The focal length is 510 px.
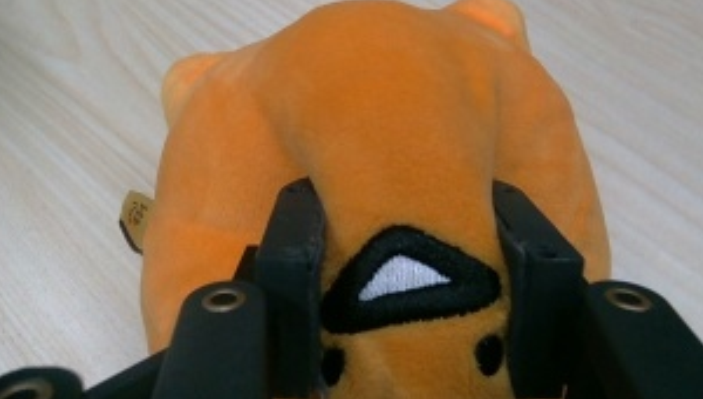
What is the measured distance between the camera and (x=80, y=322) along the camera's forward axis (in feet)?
0.62

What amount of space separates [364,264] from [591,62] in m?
0.20

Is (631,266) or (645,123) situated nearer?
(631,266)

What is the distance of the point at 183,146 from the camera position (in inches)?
4.95

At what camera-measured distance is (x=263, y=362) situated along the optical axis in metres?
0.06

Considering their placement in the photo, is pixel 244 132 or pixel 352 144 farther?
pixel 244 132

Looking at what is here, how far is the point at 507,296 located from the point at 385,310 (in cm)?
1.9

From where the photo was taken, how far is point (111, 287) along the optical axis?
0.19 metres

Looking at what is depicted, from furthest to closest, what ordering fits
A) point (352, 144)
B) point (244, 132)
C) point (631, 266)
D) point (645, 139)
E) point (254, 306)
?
point (645, 139)
point (631, 266)
point (244, 132)
point (352, 144)
point (254, 306)

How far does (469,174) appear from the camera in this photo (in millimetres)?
86

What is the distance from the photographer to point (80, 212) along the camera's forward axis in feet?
0.68

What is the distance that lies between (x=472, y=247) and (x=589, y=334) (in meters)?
0.02

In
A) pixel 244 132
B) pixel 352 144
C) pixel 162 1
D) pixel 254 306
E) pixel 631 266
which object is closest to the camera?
pixel 254 306

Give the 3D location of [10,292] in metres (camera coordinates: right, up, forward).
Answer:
(-0.130, -0.035, 0.195)

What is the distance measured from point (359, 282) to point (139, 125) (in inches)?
6.88

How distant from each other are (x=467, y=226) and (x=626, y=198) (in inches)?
5.93

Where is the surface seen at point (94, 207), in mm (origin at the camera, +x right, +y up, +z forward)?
(-104, -3, 207)

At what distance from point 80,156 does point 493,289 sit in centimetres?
19.7

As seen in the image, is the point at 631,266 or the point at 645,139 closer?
the point at 631,266

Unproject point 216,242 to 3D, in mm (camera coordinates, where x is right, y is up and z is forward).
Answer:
(-29, -9, 109)

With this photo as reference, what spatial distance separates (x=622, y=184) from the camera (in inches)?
8.06

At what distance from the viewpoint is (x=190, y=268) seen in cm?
11.1

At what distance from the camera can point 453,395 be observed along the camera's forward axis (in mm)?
77
